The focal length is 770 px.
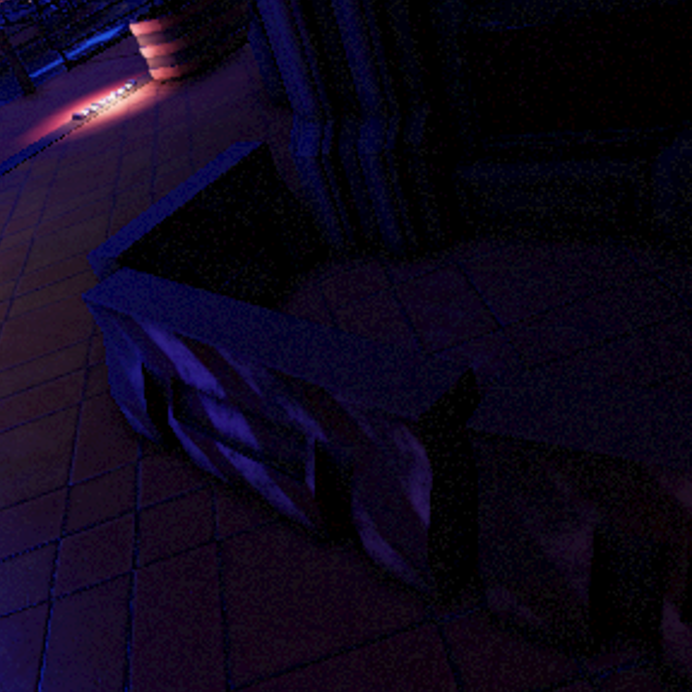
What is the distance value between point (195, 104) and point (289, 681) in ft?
29.5

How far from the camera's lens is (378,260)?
5530 mm

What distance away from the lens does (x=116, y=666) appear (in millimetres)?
3191

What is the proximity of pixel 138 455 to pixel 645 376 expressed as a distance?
2810mm

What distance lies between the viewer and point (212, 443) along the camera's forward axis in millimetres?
3781

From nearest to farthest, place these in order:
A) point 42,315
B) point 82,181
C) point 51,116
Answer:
point 42,315 < point 82,181 < point 51,116

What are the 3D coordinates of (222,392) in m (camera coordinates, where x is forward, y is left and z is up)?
(3.63, 0.58, -0.25)

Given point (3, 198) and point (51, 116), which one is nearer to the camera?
point (3, 198)

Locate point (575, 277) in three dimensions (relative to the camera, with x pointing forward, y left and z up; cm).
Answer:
(461, -135, 36)

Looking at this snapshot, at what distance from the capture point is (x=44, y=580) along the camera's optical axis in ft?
12.5

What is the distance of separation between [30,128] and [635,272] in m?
10.7

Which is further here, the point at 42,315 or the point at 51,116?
the point at 51,116

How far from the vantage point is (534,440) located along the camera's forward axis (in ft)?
7.65

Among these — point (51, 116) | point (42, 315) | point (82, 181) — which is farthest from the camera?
point (51, 116)

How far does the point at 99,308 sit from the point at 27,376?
1896 mm

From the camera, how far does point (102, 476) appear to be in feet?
14.4

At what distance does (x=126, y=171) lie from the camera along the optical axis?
9118 mm

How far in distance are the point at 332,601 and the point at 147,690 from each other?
0.86 m

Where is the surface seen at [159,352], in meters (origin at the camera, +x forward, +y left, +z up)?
(3.96, 0.95, -0.06)

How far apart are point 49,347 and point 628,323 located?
13.9 feet

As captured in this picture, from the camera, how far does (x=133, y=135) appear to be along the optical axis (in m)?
10.3

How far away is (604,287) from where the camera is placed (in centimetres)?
444
